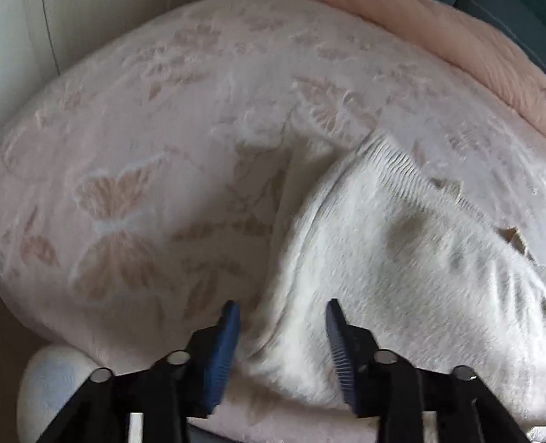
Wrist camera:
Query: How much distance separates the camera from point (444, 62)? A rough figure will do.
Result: Roughly 0.69 m from the viewpoint.
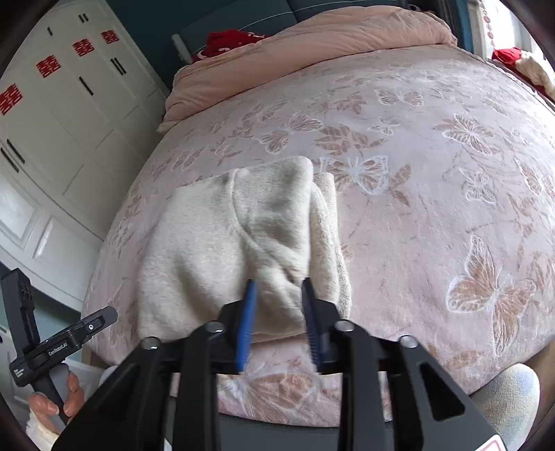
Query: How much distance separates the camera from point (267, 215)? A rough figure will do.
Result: Roughly 0.22 m from the viewpoint.
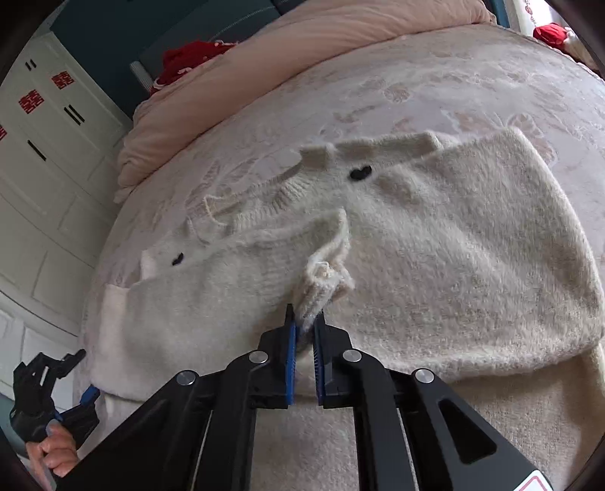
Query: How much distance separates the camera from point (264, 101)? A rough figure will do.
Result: Roughly 0.48 m from the viewpoint.
